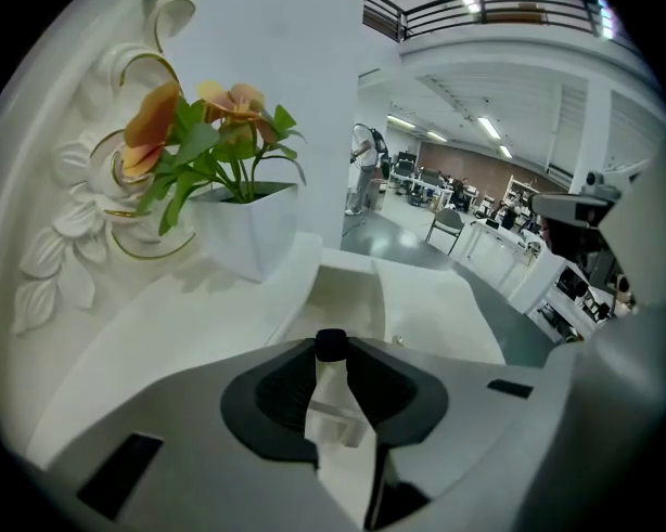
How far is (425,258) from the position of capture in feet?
6.927

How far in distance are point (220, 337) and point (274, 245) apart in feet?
0.251

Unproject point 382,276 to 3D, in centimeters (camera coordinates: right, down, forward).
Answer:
(5.2, 1.2, 16.8)

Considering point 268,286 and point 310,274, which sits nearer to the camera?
point 268,286

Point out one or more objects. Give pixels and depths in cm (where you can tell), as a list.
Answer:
- white tube (336, 414)
- open drawer (347, 295): 20.4 cm

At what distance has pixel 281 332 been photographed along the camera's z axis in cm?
10.2

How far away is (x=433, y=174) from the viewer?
399.8cm

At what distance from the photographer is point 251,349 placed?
0.087 meters

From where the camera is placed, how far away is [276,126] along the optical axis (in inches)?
3.22

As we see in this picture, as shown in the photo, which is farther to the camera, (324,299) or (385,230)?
(385,230)

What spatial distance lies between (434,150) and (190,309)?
627.4cm

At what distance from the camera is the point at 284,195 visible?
112mm

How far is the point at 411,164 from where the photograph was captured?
432.6cm

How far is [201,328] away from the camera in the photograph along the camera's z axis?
89 millimetres

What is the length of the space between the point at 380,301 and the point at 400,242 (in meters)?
2.458

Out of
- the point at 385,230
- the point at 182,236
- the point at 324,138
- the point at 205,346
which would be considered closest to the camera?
the point at 205,346

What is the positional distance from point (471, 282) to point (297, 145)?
2.519 meters

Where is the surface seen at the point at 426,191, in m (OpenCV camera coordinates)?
(2.727, -2.153, 4.126)
